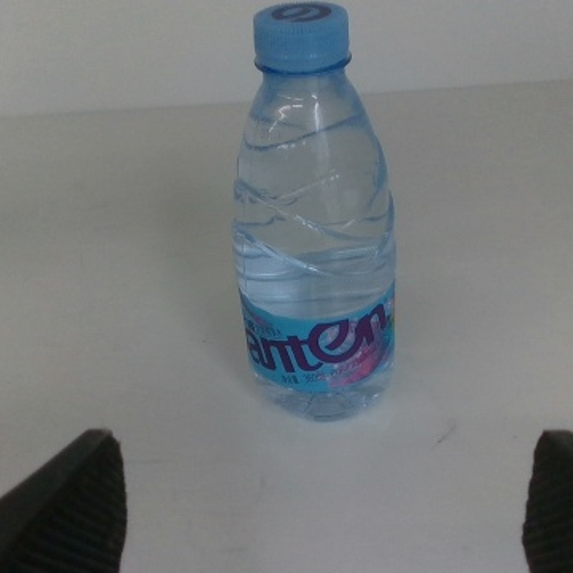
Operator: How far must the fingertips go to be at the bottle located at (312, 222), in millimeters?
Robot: 151
